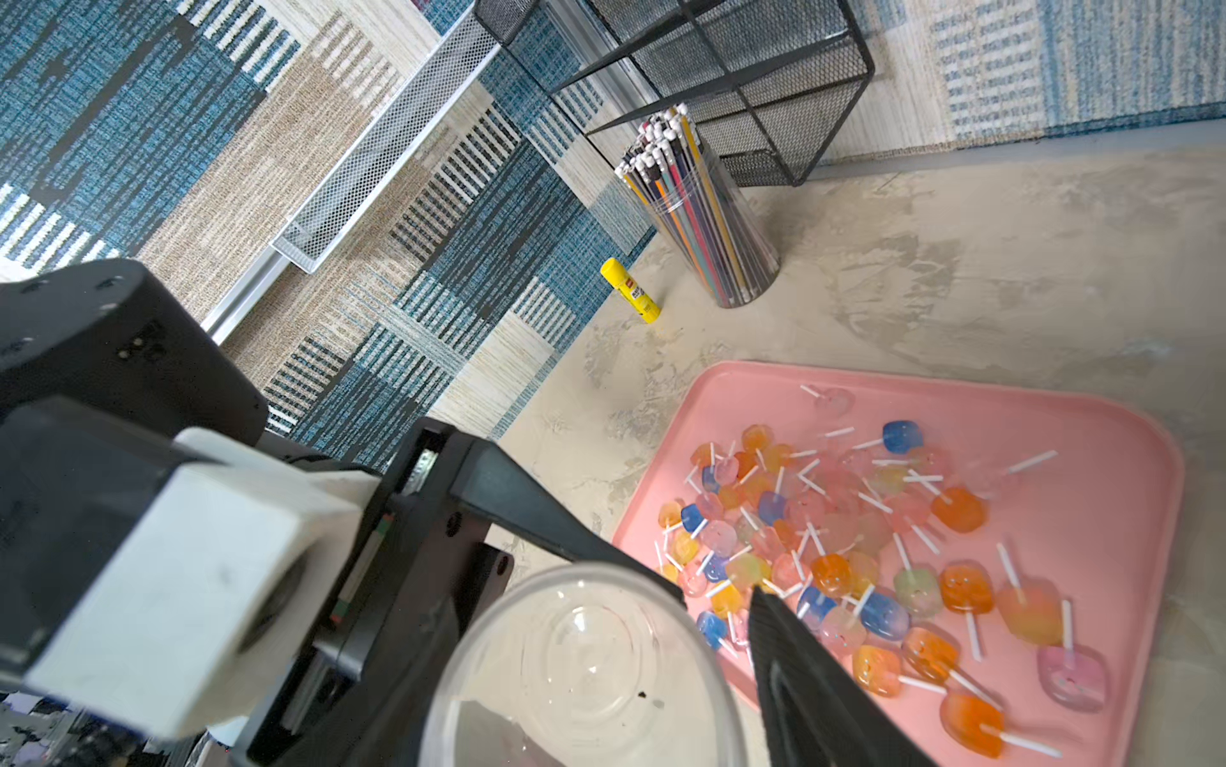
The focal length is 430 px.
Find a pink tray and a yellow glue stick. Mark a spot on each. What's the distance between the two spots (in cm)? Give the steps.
Pink tray: at (1087, 518), depth ~ 21.0 cm
Yellow glue stick: at (615, 273), depth ~ 54.6 cm
Difference in the image plane ~ 29.3 cm
Depth difference = 54.6 - 21.0 = 33.6 cm
Total distance = sqrt(difference in the image plane**2 + depth difference**2) = sqrt(29.3**2 + 33.6**2) = 44.6 cm
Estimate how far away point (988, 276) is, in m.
0.311
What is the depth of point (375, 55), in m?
0.572
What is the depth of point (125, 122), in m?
0.495
